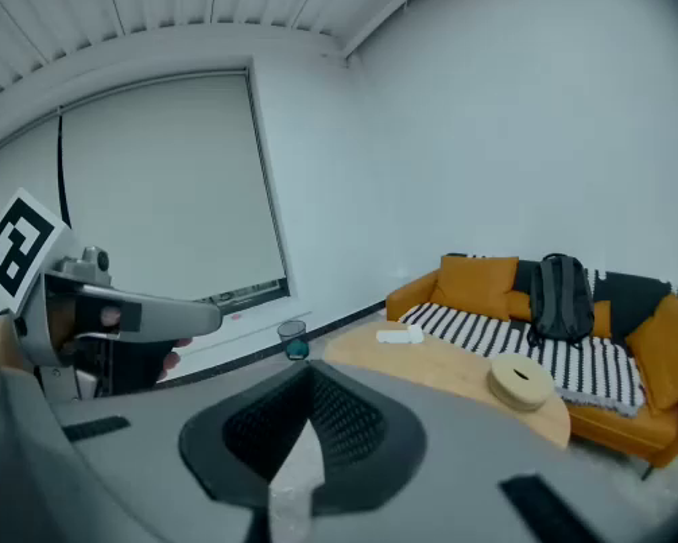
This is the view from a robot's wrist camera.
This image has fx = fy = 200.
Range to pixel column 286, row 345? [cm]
155.8
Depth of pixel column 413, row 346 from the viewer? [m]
0.869
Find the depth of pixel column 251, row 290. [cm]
173.0
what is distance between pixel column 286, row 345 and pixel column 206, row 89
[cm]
230.3
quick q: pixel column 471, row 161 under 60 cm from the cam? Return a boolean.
false
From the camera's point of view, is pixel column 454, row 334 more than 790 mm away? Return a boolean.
true
